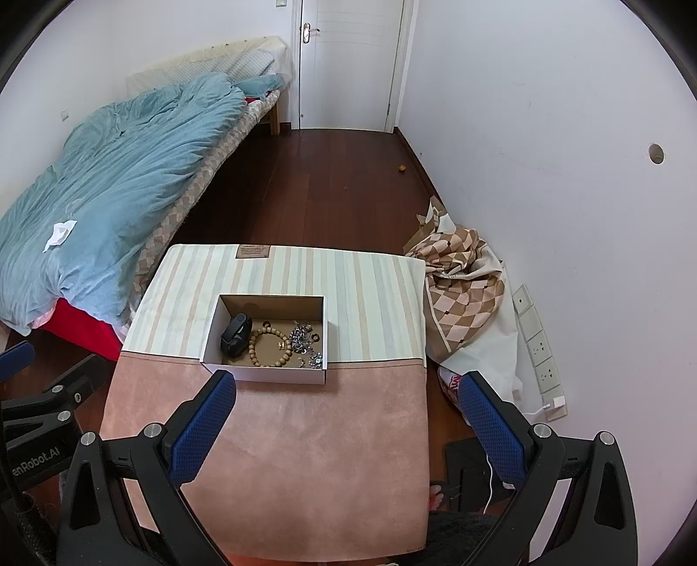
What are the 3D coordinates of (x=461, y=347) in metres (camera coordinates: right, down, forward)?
(0.362, 0.160, 0.780)

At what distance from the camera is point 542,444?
57mm

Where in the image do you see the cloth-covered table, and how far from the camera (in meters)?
[283,457], 0.329 meters

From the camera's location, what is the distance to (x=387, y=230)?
1.313 metres

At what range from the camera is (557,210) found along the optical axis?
1.831ft

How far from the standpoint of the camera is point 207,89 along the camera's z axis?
105.7 cm

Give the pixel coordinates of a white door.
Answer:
[349, 61]

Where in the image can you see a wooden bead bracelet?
(270, 342)

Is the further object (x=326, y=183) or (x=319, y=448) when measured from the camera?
(x=326, y=183)

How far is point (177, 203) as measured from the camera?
653 millimetres

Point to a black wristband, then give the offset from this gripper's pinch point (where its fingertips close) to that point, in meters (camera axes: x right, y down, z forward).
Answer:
(235, 333), offset (-0.171, 0.021, 0.256)

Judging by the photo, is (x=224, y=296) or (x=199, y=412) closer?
(x=199, y=412)

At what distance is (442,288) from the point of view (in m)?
0.875

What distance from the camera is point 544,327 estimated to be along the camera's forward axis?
2.091 ft

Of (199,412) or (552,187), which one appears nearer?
(199,412)

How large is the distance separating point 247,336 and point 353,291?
21.2cm

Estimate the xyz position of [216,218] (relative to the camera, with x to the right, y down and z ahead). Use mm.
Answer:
(-702, -418, 1290)

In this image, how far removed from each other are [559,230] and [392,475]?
2.406 feet

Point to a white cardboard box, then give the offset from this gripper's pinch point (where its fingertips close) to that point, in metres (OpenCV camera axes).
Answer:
(266, 375), offset (-0.117, 0.079, 0.236)

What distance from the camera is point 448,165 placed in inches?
48.83

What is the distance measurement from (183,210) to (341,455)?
2.543 ft

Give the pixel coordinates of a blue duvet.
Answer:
[109,183]

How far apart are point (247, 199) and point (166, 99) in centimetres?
103.1
